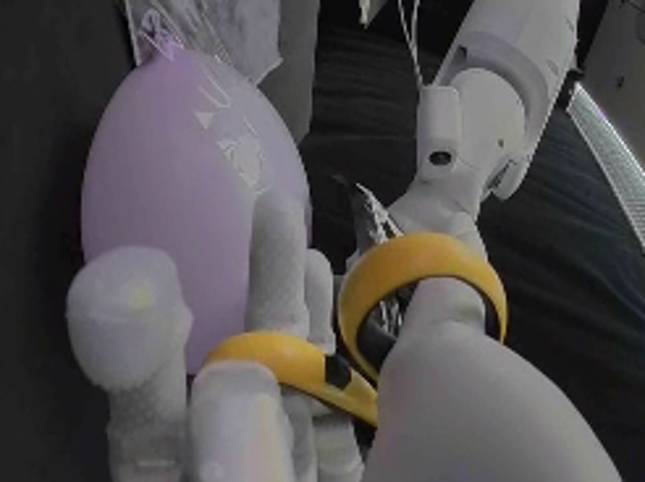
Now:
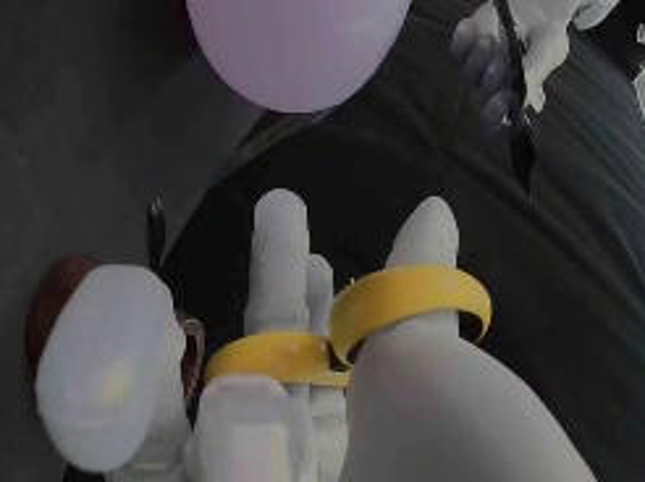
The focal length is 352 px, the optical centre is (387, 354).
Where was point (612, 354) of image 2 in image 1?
[610, 392]
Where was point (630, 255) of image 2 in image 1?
[605, 283]
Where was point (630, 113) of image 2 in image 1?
[571, 142]
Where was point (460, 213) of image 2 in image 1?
hidden
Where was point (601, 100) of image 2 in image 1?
[542, 143]
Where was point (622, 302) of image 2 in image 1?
[608, 335]
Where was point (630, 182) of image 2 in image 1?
[588, 210]
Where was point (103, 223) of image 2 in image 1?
out of view
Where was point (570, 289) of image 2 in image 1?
[554, 348]
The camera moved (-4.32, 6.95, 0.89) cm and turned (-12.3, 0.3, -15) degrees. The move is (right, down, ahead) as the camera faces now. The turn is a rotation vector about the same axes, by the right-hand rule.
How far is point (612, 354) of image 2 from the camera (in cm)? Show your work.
Same point in image 1: (610, 392)
Lens distortion: too large to triangulate
Depth by eye ≈ 108.6 cm
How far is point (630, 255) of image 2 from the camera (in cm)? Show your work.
Same point in image 1: (605, 283)
Lens distortion: too large to triangulate
Depth by eye ≈ 131.2 cm
